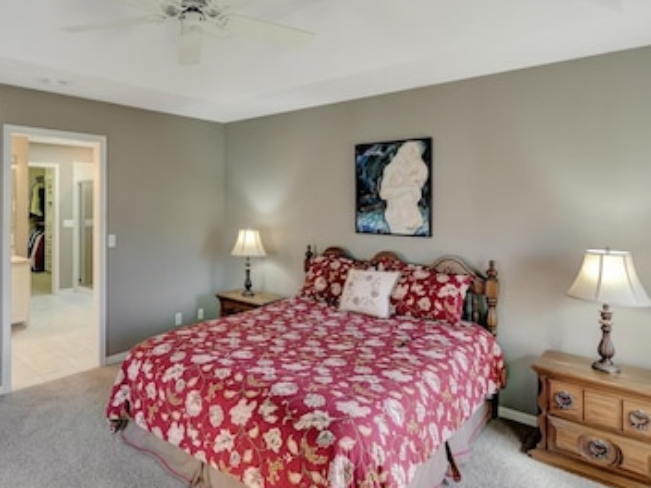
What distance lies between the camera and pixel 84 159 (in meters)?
7.15

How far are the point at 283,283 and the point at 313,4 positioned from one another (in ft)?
9.54

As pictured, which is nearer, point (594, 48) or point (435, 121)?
point (594, 48)

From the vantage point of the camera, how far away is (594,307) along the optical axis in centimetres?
351

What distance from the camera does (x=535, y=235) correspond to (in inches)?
143

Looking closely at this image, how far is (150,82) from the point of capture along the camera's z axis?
349cm

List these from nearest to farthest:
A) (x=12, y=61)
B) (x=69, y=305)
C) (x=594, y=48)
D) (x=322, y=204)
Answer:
(x=12, y=61)
(x=594, y=48)
(x=322, y=204)
(x=69, y=305)

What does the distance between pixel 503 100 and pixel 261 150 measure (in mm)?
2300

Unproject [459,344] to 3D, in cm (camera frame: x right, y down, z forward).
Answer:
(76, 58, 317)

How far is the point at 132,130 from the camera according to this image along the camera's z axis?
423cm

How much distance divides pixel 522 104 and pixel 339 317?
6.49 ft

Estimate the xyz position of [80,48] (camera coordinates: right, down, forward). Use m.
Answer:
(-1.60, -1.28, 2.79)

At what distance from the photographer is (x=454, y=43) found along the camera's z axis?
3028 mm

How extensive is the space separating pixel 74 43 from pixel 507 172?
3.11 m

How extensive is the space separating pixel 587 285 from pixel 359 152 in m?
1.95

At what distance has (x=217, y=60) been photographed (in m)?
3.33

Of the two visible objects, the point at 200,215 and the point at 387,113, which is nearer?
the point at 387,113

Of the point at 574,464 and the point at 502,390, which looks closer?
the point at 574,464

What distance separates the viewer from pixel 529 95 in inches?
141

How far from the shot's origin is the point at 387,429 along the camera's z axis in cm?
213

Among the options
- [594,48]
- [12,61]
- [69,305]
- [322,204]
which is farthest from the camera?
[69,305]

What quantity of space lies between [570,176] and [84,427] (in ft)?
11.9

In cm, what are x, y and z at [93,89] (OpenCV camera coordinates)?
(-190, -126, 352)
